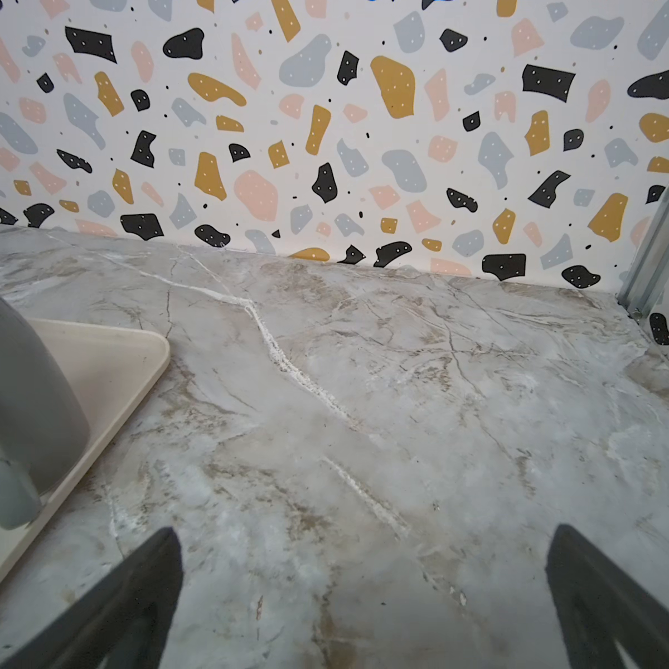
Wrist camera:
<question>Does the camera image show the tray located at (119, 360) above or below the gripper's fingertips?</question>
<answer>above</answer>
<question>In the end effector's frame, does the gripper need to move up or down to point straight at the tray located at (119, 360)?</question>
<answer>down</answer>
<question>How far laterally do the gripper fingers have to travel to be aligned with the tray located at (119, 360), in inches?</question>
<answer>7.9 left</answer>
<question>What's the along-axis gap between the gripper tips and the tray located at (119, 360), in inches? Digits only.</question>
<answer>7.7</answer>
